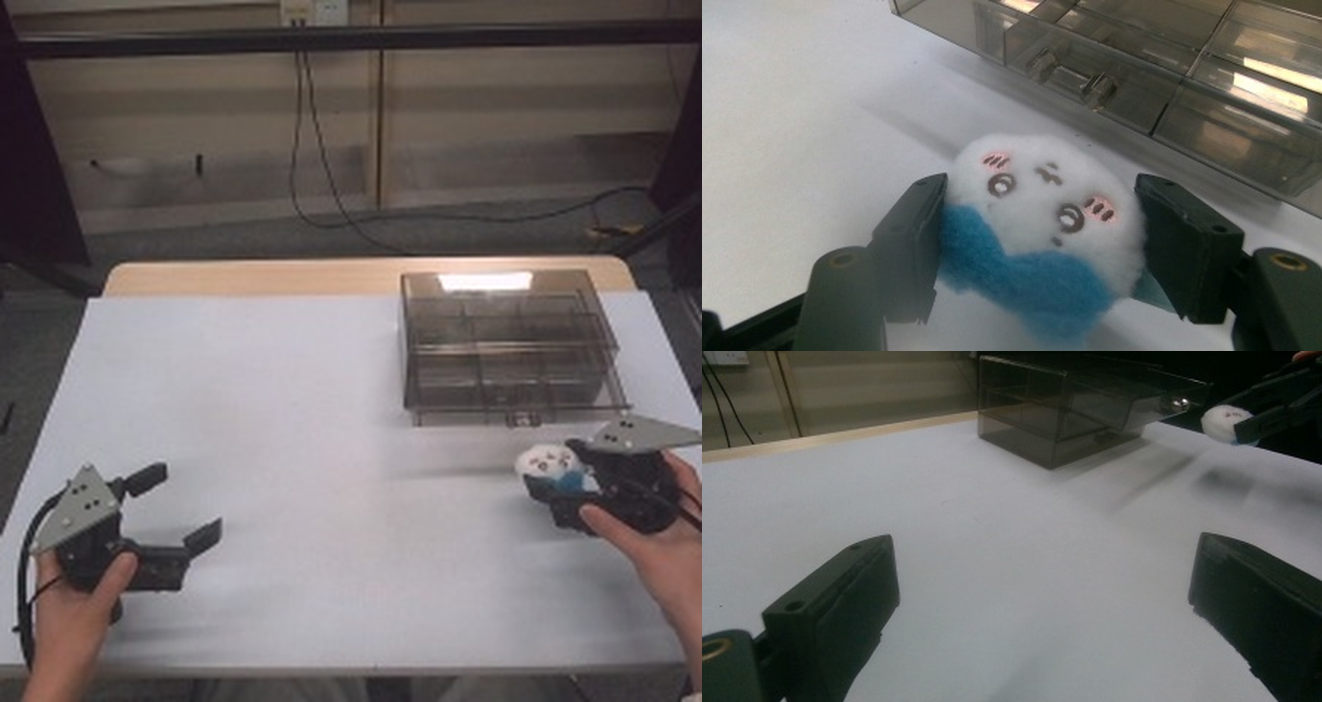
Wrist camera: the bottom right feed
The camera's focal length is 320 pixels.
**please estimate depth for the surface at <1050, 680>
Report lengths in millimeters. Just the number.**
161

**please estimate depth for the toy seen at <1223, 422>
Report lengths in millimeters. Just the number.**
324

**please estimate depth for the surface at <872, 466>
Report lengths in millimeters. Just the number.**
345

